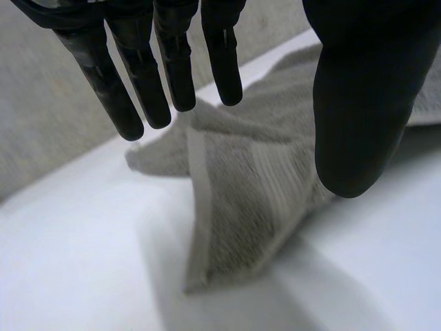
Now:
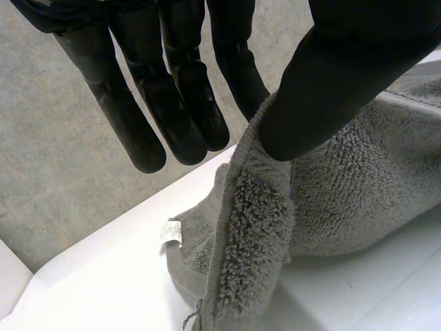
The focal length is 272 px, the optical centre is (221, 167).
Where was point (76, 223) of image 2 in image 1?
[39, 159]
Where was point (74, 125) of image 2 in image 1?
[30, 53]
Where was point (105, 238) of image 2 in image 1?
[69, 173]
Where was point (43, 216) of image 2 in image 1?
[2, 150]
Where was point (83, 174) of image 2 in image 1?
[44, 109]
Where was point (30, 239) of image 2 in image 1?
out of view
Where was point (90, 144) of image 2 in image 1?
[50, 77]
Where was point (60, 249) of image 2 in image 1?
[23, 185]
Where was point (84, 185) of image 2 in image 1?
[45, 120]
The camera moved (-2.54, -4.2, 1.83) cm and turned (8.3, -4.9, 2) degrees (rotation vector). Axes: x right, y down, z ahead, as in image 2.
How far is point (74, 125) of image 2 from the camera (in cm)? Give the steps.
In image 1: (30, 53)
Lens distortion: small
Corrected for the turn = (30, 53) rotated by (-8.3, 4.9, -2) degrees = (67, 107)
Parallax in y = 107 - 125 = -18 px
Pixels from centre = 107 - 167 = -60 px
Depth = (focal length × move down - pixels from centre × move ahead) / parallax = (272 × (-4.2) - (-60) × 1.83) / (-18) = (-1142.4 - (-109.8)) / (-18) = -1032.6 / (-18) = 57.4 cm
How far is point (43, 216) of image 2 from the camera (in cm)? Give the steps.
In image 1: (2, 150)
Lens distortion: small
Corrected for the turn = (2, 150) rotated by (-8.3, 4.9, -2) degrees = (38, 196)
Parallax in y = 196 - 216 = -20 px
Pixels from centre = 196 - 167 = 29 px
Depth = (focal length × move down - pixels from centre × move ahead) / parallax = (272 × (-4.2) - 29 × 1.83) / (-20) = (-1142.4 - 53.07) / (-20) = -1195.47 / (-20) = 59.8 cm
